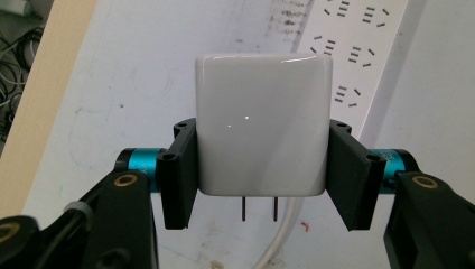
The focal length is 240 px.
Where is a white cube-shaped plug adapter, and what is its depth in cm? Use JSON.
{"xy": [264, 92], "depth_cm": 8.4}
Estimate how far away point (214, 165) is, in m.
0.089
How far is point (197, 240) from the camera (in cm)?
28.9
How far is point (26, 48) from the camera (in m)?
1.220
